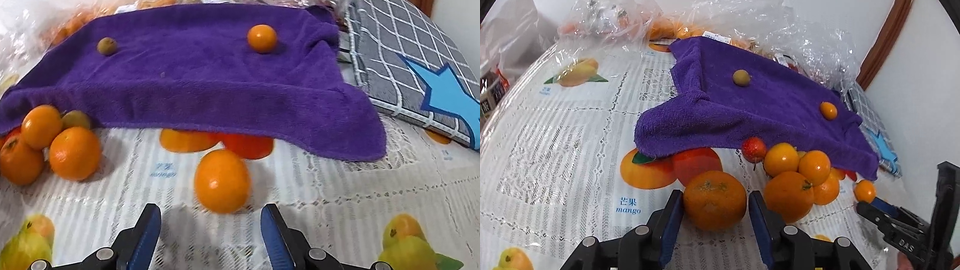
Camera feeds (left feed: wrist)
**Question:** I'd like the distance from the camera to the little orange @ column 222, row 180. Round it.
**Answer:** Roughly 11 cm from the viewpoint.

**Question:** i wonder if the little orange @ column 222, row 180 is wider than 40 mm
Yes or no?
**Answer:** no

